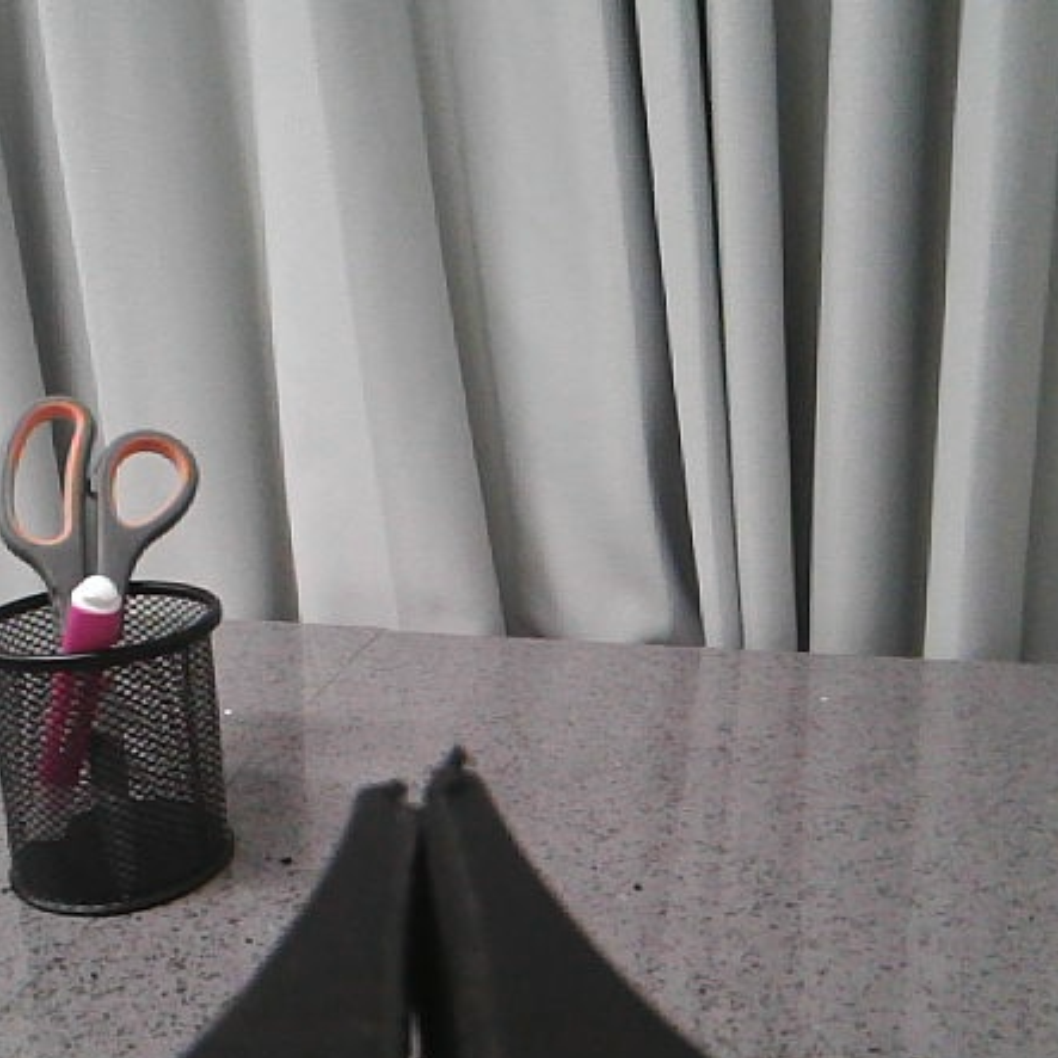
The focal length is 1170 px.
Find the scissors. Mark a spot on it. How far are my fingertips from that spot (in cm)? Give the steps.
Where the fingertips would meet: pixel (431, 866), depth: about 11.7 cm
Scissors: pixel (94, 538), depth: about 46.4 cm
Ahead = object depth - fingertip depth = 46.4 - 11.7 = 34.7 cm
Right of the fingertips: about -13.2 cm
Down from the fingertips: about -3.6 cm
Distance = sqrt(ahead^2 + right^2 + down^2) = sqrt(34.7^2 + (-13.2)^2 + (-3.6)^2) = 37.3 cm
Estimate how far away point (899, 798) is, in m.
0.473
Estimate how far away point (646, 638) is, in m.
0.713
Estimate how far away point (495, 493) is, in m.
0.705
